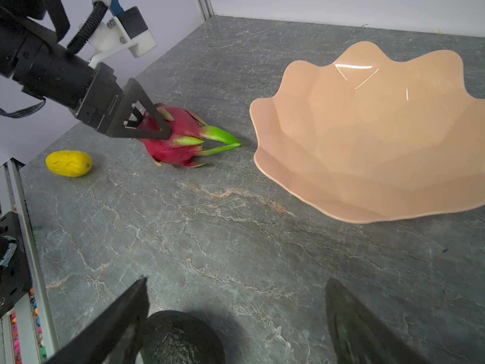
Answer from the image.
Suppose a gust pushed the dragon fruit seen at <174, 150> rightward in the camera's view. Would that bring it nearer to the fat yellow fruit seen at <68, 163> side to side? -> no
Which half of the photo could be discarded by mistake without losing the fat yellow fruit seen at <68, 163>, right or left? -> right
